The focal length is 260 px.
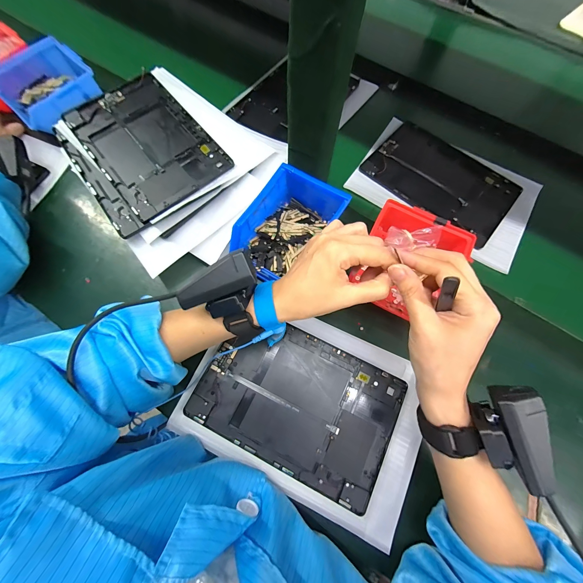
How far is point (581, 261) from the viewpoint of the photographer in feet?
1.386

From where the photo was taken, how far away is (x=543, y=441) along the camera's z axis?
185mm

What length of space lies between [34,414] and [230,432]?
18.7cm

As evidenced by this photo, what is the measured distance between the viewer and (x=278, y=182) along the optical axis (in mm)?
347

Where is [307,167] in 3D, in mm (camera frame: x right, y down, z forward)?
(21, -162, 335)

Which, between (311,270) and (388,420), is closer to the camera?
(311,270)

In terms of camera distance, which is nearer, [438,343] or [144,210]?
[438,343]

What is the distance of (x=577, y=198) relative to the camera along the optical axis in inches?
17.94

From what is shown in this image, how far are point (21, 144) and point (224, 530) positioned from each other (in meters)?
0.585

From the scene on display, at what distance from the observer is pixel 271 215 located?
372 mm

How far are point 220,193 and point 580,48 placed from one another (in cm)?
87.5

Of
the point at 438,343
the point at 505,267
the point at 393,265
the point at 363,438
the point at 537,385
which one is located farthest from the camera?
the point at 505,267

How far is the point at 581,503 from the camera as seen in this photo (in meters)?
0.301

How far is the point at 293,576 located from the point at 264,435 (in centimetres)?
12.5

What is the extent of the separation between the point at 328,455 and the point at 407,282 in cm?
22.5

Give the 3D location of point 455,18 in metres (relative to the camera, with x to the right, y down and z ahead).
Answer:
(0.404, -0.672, 0.632)

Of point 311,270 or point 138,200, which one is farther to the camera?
point 138,200

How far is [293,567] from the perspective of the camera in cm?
20.3

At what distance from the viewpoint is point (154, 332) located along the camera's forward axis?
24.2cm

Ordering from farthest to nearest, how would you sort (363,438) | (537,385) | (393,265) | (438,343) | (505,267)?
(505,267)
(537,385)
(363,438)
(393,265)
(438,343)

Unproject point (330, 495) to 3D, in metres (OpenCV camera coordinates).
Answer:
(0.044, 0.231, 0.291)

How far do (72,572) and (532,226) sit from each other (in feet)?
2.316

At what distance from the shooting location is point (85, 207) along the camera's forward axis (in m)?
0.404
